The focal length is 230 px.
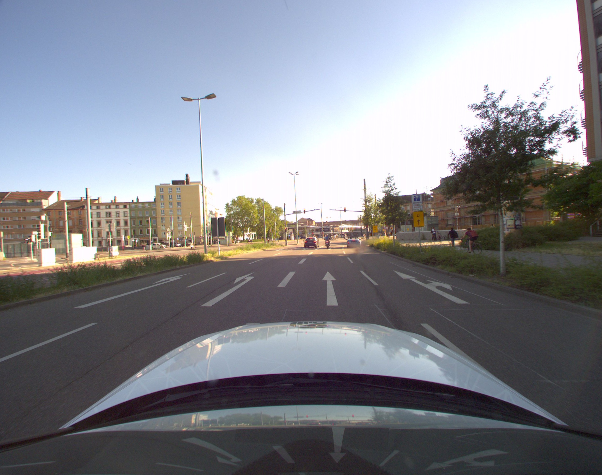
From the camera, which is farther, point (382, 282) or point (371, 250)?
point (371, 250)

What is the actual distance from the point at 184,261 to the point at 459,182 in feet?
45.1

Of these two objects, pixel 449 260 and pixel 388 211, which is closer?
pixel 449 260

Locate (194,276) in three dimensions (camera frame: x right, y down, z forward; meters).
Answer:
(-4.63, 1.67, 9.39)

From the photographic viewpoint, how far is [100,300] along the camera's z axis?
601cm

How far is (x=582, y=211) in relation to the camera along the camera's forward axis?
22.7 m

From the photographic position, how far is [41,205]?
257 ft

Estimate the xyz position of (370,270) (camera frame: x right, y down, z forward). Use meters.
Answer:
(2.81, 1.48, 9.72)

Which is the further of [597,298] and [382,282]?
[382,282]

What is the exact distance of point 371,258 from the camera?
591 inches

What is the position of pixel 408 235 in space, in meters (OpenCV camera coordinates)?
(17.87, -0.06, 38.91)

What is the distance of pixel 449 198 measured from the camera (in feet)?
26.6

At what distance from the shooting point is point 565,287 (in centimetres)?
483

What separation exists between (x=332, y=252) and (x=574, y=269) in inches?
652

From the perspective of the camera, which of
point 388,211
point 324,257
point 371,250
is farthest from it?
point 371,250

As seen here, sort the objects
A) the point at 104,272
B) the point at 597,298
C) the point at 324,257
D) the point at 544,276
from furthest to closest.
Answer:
1. the point at 324,257
2. the point at 104,272
3. the point at 544,276
4. the point at 597,298

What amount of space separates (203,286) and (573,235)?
28151 mm

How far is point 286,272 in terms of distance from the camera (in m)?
10.0

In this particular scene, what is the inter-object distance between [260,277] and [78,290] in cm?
547

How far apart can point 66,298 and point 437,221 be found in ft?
169

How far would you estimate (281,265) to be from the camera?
12.3 metres

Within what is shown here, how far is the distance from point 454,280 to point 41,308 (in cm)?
1118

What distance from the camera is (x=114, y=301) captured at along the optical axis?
5.82m
